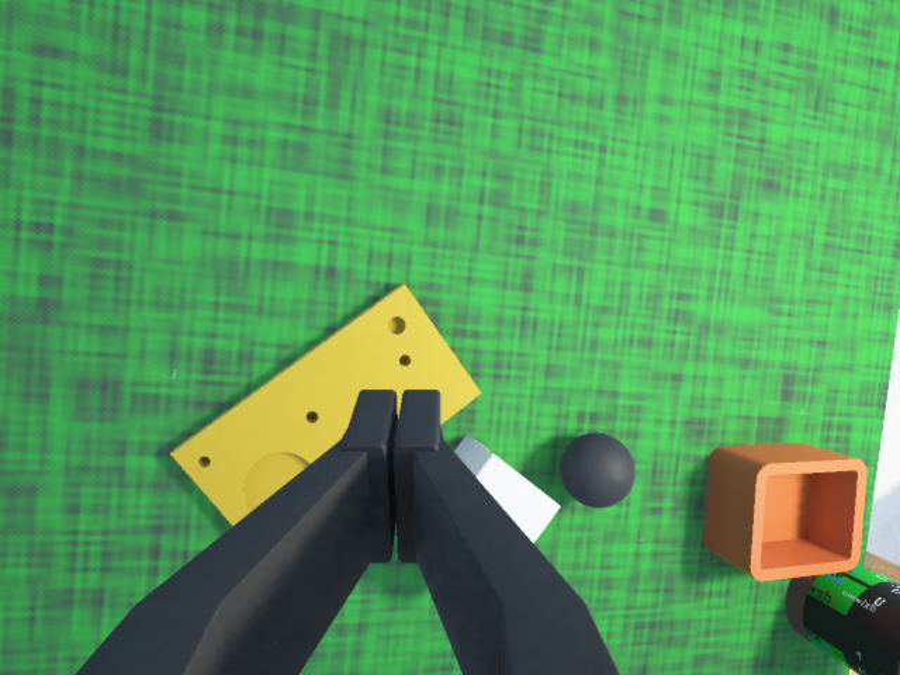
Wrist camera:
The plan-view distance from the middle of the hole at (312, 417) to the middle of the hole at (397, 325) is 66 millimeters.
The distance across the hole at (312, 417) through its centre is 6 millimeters.
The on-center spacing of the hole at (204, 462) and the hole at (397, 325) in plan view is 119 millimeters.
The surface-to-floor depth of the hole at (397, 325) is 6 millimeters.
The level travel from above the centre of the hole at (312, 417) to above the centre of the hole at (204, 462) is 57 millimeters.
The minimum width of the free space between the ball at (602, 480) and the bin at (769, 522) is 72 millimeters.
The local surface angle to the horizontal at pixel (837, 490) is 90 degrees.
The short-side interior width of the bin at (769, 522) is 58 millimeters.
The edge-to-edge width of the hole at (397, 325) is 10 millimeters.
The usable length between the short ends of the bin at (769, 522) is 69 millimeters.
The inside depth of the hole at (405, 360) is 8 millimeters.
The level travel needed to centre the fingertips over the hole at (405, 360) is 40 millimeters.
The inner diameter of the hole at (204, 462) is 6 millimeters.
